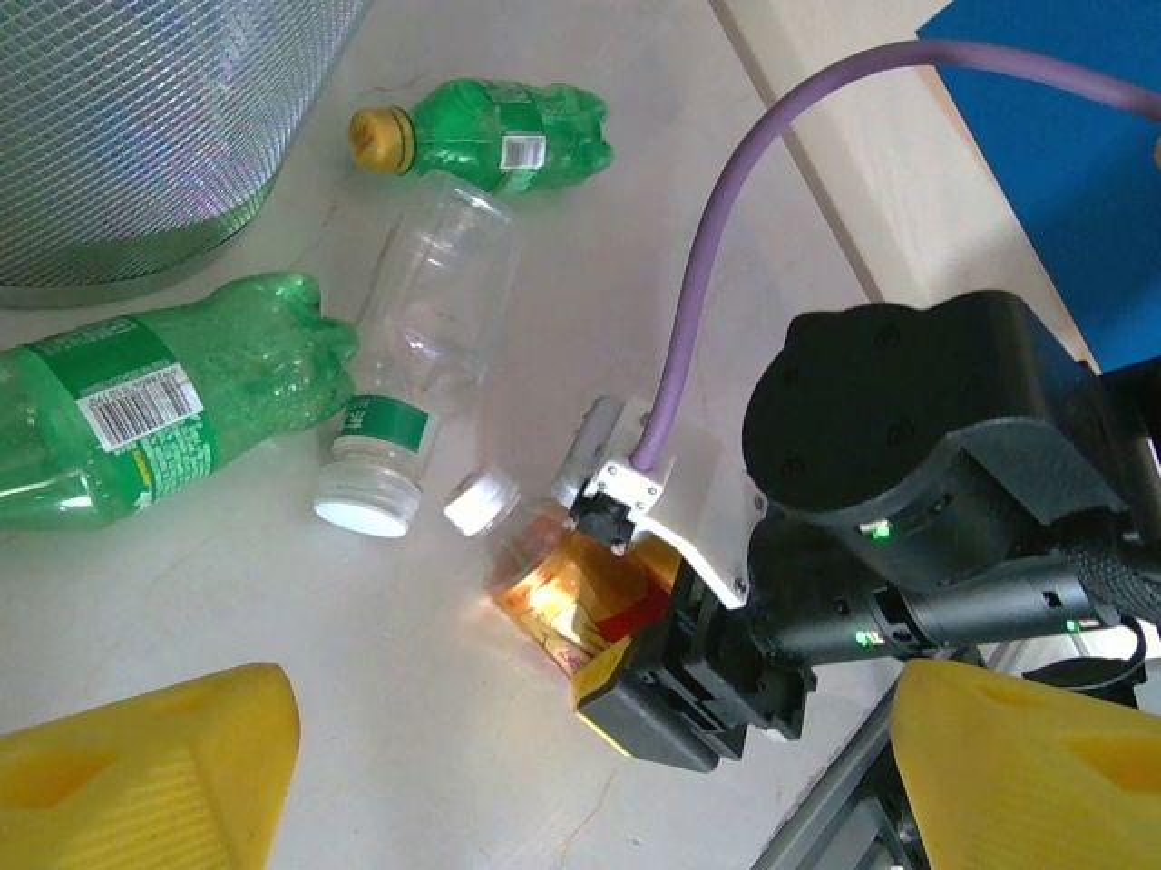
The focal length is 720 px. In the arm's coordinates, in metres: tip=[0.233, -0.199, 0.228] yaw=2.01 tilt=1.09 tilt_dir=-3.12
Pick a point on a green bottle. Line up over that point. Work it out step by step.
Green bottle: at (122, 408)
Where the gripper would land: (225, 775)
Error right in the picture: about -0.062 m
Error up in the picture: about 0.096 m
Picture right, in the arm's axes = (cos(yaw), sin(yaw)) = (cos(2.01), sin(2.01)) = (-0.425, 0.905)
Picture up, in the arm's axes = (-sin(yaw), cos(yaw)) = (-0.905, -0.425)
Move = error right * picture right + error up * picture up = -0.062 * (-0.425, 0.905) + 0.096 * (-0.905, -0.425) = (-0.061, -0.097) m
New position = tip + move = (0.233, -0.199) + (-0.061, -0.097) = (0.172, -0.296) m
Length of the move = sqrt((-0.061)^2 + (-0.097)^2) = 0.115 m
Lined up before the move (within 0.02 m)? 0.115 >= 0.02, so no
